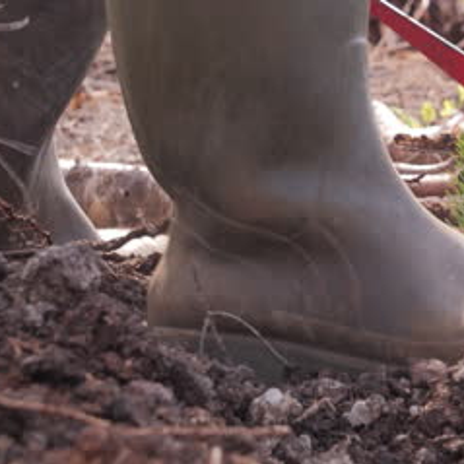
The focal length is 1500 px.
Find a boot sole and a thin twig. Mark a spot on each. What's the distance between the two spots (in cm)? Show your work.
Boot sole: at (309, 356), depth ≈ 86.7 cm
Thin twig: at (253, 332), depth ≈ 86.9 cm
Offset across the image ≈ 3.5 cm
Depth offset = 86.9 - 86.7 = 0.2 cm
Total distance = sqrt(offset across the image^2 + depth offset^2) = sqrt(3.5^2 + 0.2^2) = 3.5 cm
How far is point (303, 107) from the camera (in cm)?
82.9
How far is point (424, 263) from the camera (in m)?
0.852
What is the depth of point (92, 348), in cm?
74.4
